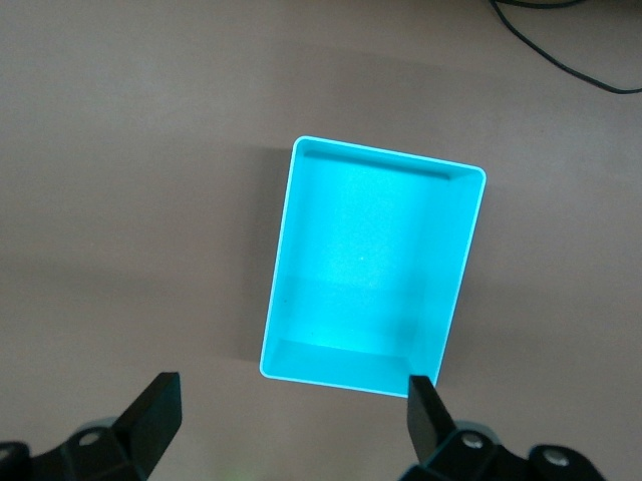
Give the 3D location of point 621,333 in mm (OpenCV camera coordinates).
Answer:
(479, 147, 618)

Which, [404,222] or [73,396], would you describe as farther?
[73,396]

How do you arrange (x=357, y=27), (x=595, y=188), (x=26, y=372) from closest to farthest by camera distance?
1. (x=357, y=27)
2. (x=595, y=188)
3. (x=26, y=372)

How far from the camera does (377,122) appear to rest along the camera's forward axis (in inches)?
21.94

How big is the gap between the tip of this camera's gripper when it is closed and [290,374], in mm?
377

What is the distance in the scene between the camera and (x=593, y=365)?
626 millimetres

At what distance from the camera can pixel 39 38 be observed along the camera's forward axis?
1.743 feet

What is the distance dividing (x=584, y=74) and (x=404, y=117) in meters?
0.263

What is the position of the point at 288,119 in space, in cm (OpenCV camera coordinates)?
(-5.0, -17.5, 55.5)

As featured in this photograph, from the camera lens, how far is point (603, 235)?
591 mm

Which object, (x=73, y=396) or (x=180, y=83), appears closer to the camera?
(x=180, y=83)

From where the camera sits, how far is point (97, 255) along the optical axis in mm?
585

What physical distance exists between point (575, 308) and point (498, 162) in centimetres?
26.6

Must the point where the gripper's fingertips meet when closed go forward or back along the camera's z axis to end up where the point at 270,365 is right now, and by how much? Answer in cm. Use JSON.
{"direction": "forward", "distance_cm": 36.4}

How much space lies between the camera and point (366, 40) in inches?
21.17

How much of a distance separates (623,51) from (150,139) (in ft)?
2.243

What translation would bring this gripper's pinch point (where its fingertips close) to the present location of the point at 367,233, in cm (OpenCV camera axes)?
(7.7, -7.2, 41.8)

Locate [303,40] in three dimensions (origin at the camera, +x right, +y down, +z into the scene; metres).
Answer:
(-0.028, -0.280, 0.537)

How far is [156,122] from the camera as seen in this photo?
0.553 meters

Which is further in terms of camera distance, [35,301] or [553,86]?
[35,301]

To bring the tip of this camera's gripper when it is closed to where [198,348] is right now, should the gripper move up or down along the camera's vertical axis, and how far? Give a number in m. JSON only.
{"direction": "down", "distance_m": 0.109}

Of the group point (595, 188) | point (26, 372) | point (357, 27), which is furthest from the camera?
point (26, 372)

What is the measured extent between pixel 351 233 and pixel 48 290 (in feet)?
1.554

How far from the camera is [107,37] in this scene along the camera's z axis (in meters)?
0.532

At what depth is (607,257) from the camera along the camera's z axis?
59.6 centimetres

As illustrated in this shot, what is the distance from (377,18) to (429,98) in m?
0.131

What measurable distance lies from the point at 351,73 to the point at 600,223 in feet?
1.441
